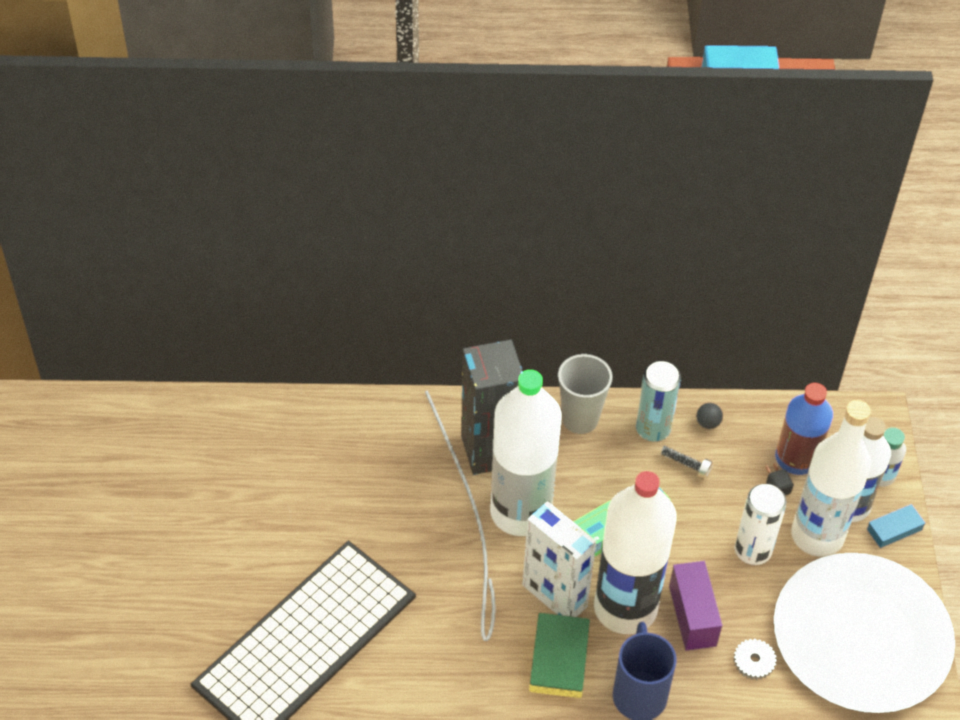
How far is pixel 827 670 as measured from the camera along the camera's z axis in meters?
2.34

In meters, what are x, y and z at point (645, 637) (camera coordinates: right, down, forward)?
(0.215, 0.361, 2.258)

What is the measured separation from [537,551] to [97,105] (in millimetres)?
945

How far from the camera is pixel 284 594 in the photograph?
7.871ft

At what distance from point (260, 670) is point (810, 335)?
1.21 meters

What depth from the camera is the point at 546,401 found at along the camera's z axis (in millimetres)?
2274

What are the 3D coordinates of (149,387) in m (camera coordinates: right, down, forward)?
(-0.498, 0.041, 2.612)

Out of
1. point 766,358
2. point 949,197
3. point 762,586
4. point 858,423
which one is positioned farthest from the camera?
point 949,197

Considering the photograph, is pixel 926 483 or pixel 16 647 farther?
pixel 926 483

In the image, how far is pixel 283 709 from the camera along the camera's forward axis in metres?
2.27

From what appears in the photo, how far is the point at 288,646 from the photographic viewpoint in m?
2.33

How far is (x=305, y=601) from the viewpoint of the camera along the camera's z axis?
2377mm

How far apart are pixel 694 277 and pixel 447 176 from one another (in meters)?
0.47

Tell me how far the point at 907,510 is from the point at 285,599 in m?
0.89

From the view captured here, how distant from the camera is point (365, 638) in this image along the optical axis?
2344mm

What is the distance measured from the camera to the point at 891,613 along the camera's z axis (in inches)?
94.32

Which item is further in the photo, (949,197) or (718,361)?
(949,197)
